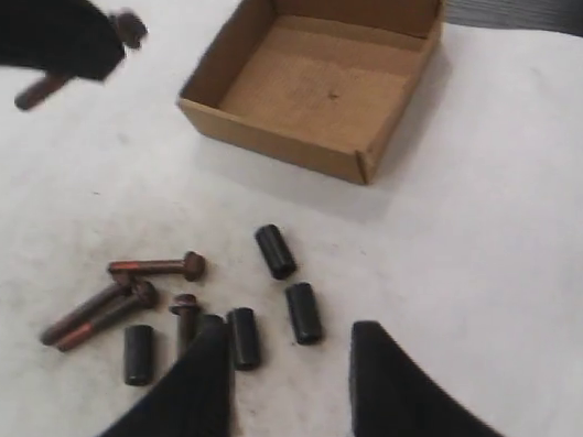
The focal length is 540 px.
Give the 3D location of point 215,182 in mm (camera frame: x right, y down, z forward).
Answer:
(-58, -28, 411)

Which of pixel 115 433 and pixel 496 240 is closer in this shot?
pixel 115 433

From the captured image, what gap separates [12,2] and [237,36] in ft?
0.862

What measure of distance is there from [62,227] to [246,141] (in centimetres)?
15.9

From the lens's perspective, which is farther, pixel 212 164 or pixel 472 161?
pixel 212 164

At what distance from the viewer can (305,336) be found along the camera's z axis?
32.0 centimetres

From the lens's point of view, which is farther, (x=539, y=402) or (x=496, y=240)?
(x=496, y=240)

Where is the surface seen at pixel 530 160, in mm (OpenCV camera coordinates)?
(158, -39, 358)

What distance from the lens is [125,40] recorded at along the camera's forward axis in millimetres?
242

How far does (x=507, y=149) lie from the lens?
1.201 feet

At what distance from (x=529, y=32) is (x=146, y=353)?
0.361m

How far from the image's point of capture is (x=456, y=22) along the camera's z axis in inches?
17.15

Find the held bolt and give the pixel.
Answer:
(50, 83)

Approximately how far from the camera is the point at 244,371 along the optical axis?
0.333m

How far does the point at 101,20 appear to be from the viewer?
228 mm

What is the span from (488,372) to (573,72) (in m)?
0.227

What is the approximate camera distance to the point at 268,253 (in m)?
0.353

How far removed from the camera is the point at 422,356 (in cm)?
31.1

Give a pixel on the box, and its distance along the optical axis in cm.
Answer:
(270, 141), 38.6 cm
